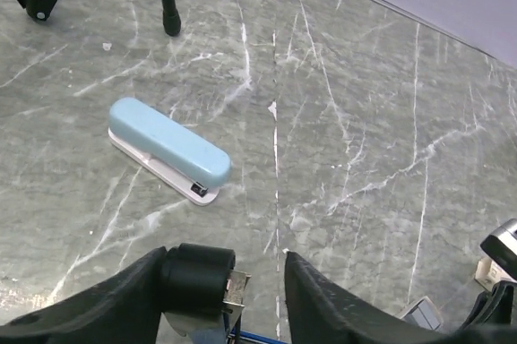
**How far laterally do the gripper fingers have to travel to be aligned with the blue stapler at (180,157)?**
Should be 4.0 centimeters to the left.

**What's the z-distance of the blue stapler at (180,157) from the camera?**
I'd estimate 26.3 centimeters.

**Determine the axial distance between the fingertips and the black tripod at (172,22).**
I'd say 29.5 centimeters.

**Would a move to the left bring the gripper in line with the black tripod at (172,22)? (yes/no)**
Yes.

